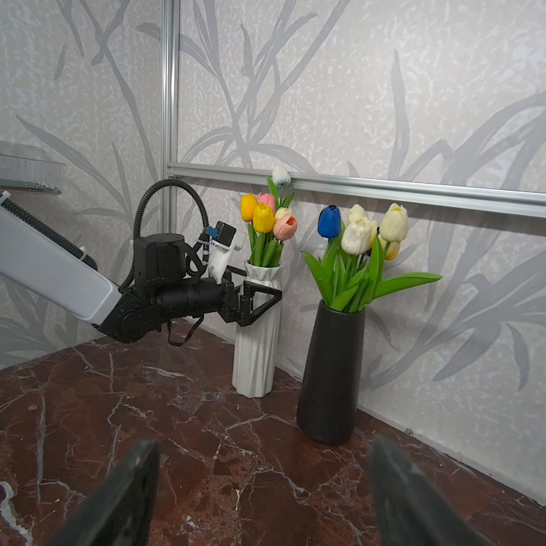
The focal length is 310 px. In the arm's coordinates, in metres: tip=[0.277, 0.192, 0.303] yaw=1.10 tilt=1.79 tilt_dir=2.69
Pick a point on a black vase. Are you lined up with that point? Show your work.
Black vase: pixel (329, 369)
Going straight down, the gripper lands: below the picture
Error right in the picture ≈ 0.125 m
Error up in the picture ≈ 0.344 m
Picture right, in the arm's axes = (cos(yaw), sin(yaw)) = (cos(1.10), sin(1.10)) = (0.454, 0.891)
Picture up, in the arm's axes = (-sin(yaw), cos(yaw)) = (-0.891, 0.454)
Move = error right × picture right + error up × picture up = 0.125 × (0.454, 0.891) + 0.344 × (-0.891, 0.454) = (-0.250, 0.268) m
Target = tip + move = (0.277, 0.192) + (-0.250, 0.268) = (0.027, 0.460) m
Length of the move = √((-0.250)² + 0.268²) = 0.367 m
Lined up (within 0.02 m)? 0.367 ≥ 0.02, so no
